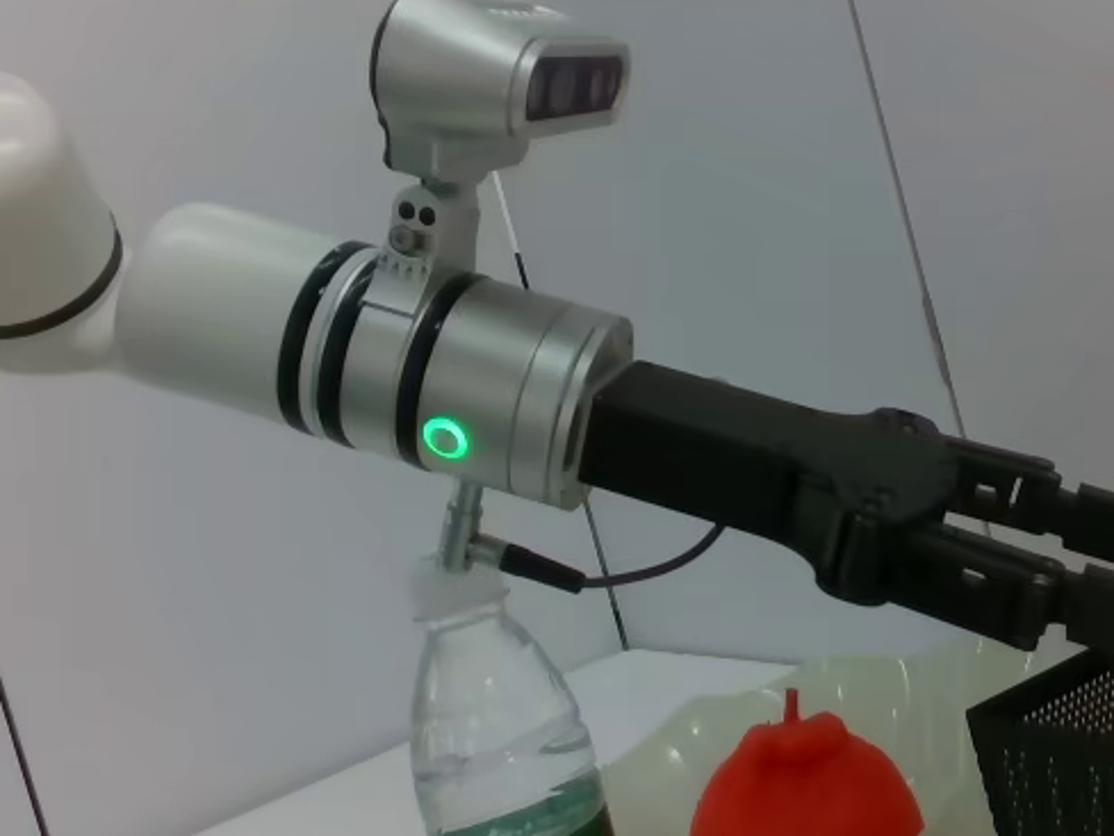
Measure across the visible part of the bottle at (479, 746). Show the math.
Physical size ≈ 5.5 cm
Edge pixels: (413, 764), (579, 721)
Apparent size = √((579 - 413)² + (764 - 721)²) = 171 px
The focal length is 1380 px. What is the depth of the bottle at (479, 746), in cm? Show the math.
Depth = focal length × physical size / apparent size = 1380 × 5.5 / 171 = 44.4 cm
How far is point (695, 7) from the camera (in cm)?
80.2
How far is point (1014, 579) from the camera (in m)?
0.358
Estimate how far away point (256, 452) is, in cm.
91.0
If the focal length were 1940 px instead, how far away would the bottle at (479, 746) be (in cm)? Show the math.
Depth = focal length × physical size / apparent size = 1940 × 5.5 / 171 = 62.4 cm
